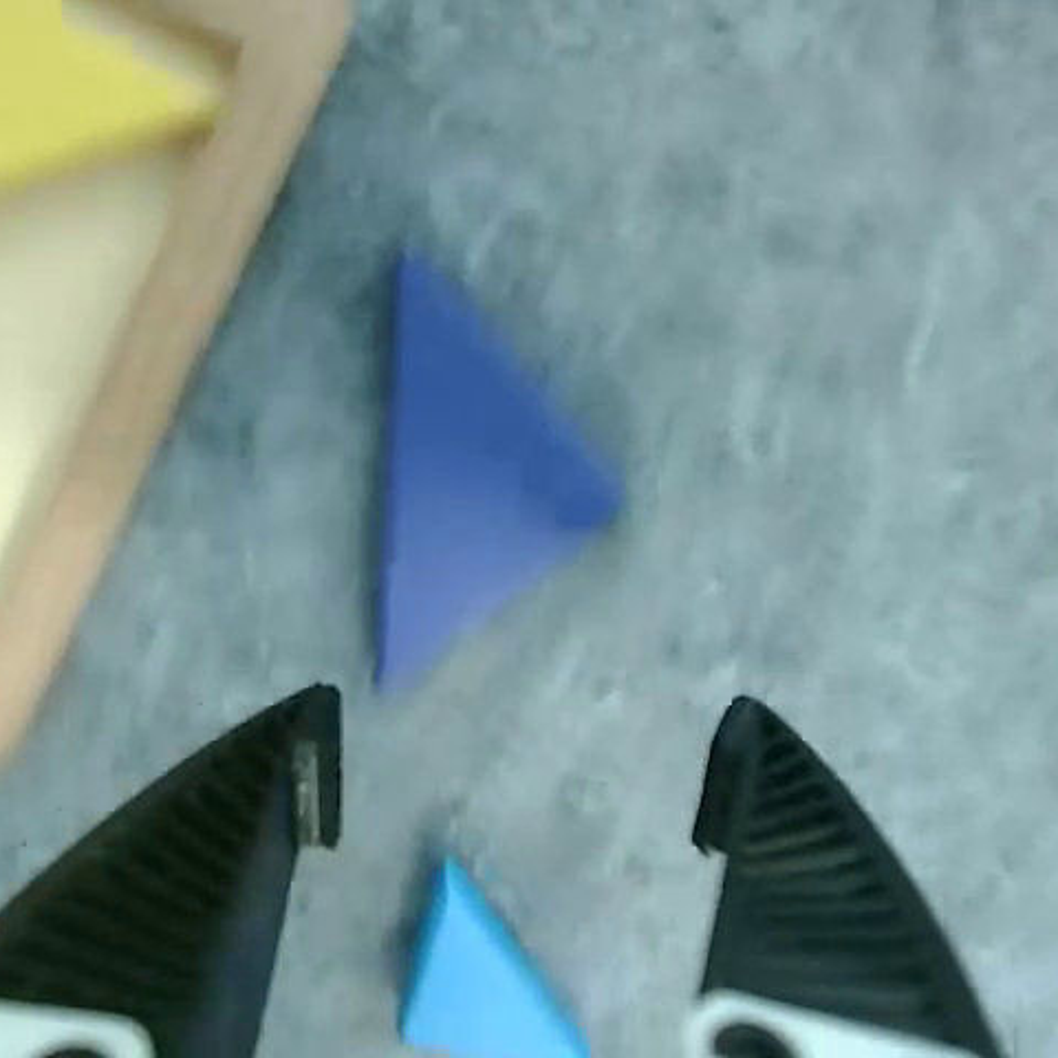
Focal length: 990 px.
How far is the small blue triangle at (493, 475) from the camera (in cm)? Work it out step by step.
True span ≈ 3.1 cm
Endpoints: (388, 469), (613, 482)
Span in pixels = sqrt((613 - 388)^2 + (482 - 469)^2) = 225 px
Depth = focal length * true span / span in pixels = 990 * 3.1 / 225 = 13.6 cm
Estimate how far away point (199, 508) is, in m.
0.147
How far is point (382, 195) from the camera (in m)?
0.134
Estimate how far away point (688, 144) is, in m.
0.132
